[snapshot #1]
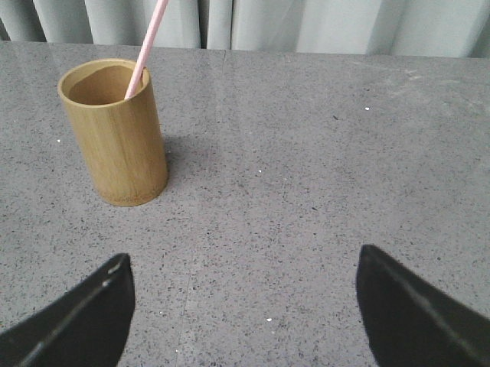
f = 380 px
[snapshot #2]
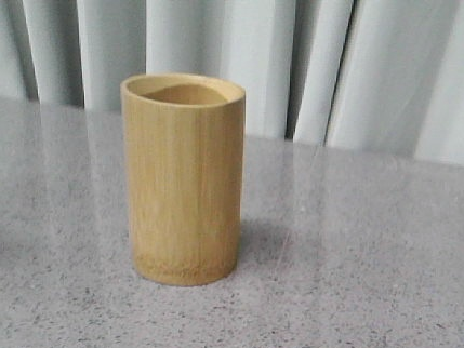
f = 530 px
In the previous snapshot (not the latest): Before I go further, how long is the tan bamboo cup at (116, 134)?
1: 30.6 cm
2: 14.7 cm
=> 2
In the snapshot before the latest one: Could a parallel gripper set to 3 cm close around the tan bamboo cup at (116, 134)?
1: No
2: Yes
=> 1
